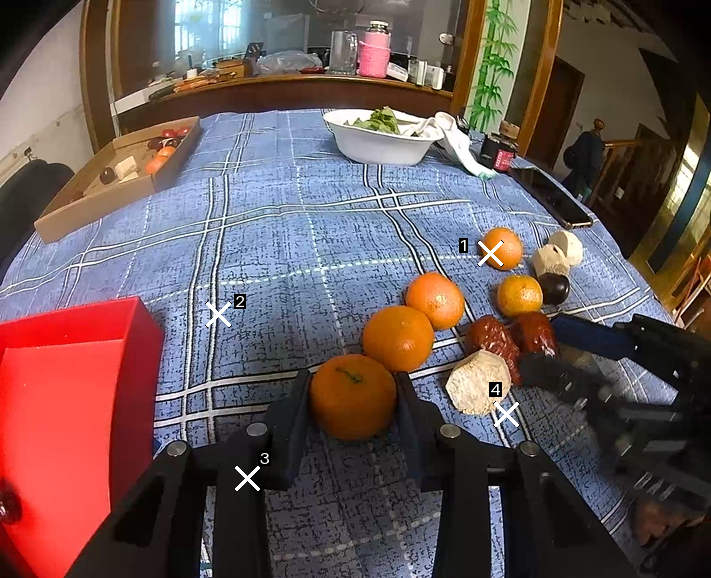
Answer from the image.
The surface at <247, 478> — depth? 2.2 inches.
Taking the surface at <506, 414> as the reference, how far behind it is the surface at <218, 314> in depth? 0.9 inches.
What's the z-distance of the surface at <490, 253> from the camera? 7.4 inches.
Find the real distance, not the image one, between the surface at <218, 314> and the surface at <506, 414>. 6.6 inches.
